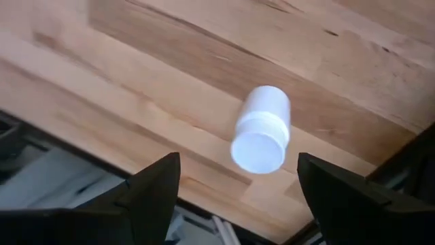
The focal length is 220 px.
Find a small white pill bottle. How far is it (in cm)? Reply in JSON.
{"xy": [262, 129], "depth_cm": 13.7}
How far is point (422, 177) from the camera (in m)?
0.174
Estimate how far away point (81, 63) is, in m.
0.241
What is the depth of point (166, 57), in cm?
20.4
